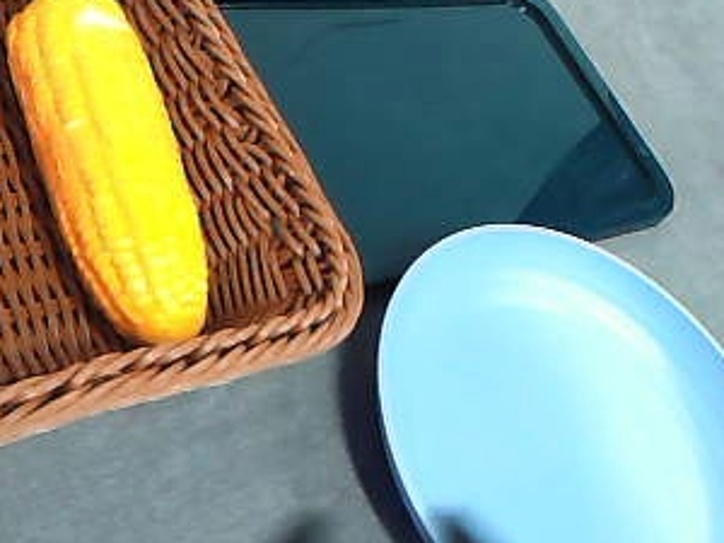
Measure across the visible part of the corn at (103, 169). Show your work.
True size ≈ 4.5 cm
Edges: (47, 189), (180, 144)
Size in pixels = √((180 − 47)² + (189 − 144)²) = 140 px
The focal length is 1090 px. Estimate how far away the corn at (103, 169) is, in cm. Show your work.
Depth = focal length × true size ÷ size in pixels = 1090 × 4.5 ÷ 140 = 35.0 cm
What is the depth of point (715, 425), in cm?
49.6
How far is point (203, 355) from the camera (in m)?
0.316
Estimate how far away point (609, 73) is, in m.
0.635
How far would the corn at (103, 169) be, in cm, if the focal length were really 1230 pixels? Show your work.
Depth = focal length × true size ÷ size in pixels = 1230 × 4.5 ÷ 140 = 39.5 cm
